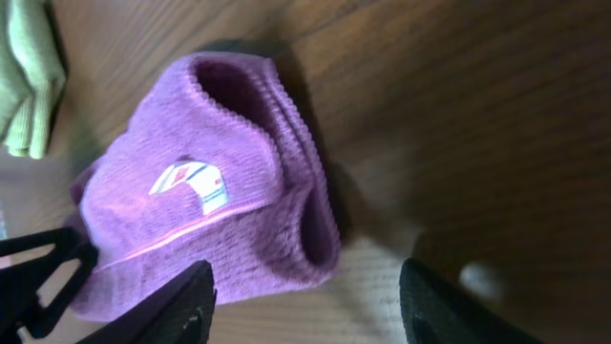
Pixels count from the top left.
Prompt: Which vertical line of a 3x3 composition grid lies farther from the green cloth at pixel column 29, row 28: right or left?
A: left B: right
Response: B: right

Prompt: To approach the white tag at pixel column 196, row 173 from its side facing away from the gripper, should you come in from the right or left, in the camera's view?
A: right B: left
Response: B: left

